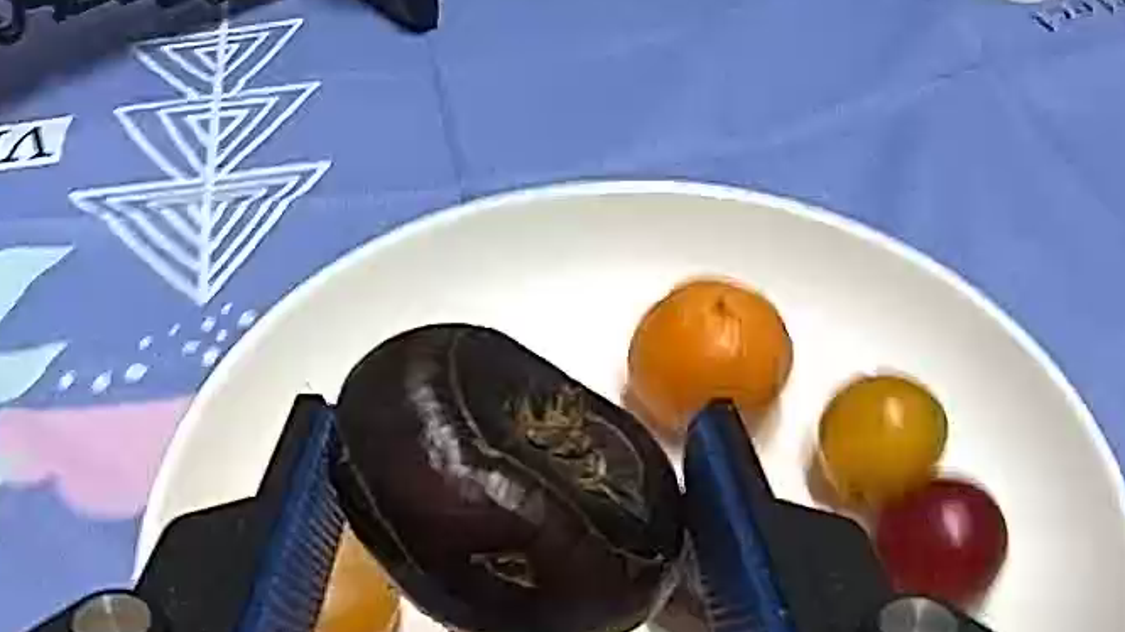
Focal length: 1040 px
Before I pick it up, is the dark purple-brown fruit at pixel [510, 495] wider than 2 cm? Yes.
